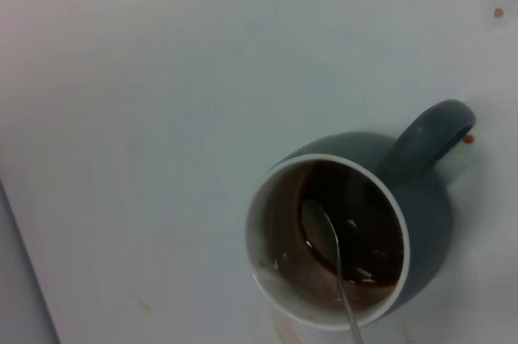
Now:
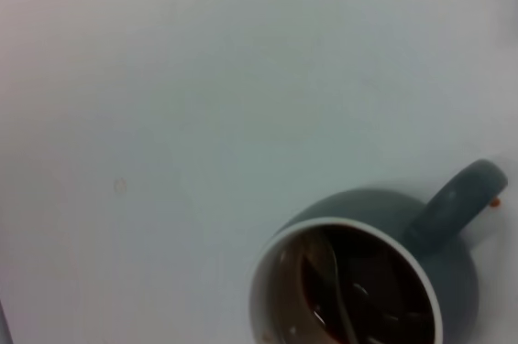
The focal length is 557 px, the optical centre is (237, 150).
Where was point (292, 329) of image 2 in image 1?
[284, 254]
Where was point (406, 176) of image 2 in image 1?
[389, 120]
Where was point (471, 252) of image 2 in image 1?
[448, 187]
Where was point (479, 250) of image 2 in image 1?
[455, 185]
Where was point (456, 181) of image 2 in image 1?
[424, 118]
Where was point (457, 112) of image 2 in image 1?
[434, 60]
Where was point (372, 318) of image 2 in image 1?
[360, 248]
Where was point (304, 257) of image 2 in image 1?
[298, 196]
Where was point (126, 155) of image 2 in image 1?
[136, 111]
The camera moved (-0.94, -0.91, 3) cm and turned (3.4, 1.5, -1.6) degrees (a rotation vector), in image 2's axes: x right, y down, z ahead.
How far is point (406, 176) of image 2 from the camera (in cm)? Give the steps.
Same point in image 1: (389, 120)
Lens distortion: small
Without the rotation = (389, 120) rotated by (-3.4, -1.5, 1.6) degrees = (374, 157)
Disparity in x = 374 - 406 = -32 px
Pixels from centre = 374 - 237 = 137 px
Depth = (focal length × move right - pixels from centre × move ahead) / disparity = (557 × (-0.94) - 137 × 3) / (-32) = (-523.58 - 411) / (-32) = -934.58 / (-32) = 29.2 cm
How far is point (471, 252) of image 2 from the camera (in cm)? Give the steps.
Same point in image 1: (448, 187)
Lens distortion: small
Without the rotation = (448, 187) rotated by (-3.4, -1.5, 1.6) degrees = (431, 226)
Disparity in x = 431 - 471 = -40 px
Pixels from centre = 431 - 237 = 194 px
Depth = (focal length × move right - pixels from centre × move ahead) / disparity = (557 × (-0.94) - 194 × 3) / (-40) = (-523.58 - 582) / (-40) = -1105.58 / (-40) = 27.6 cm
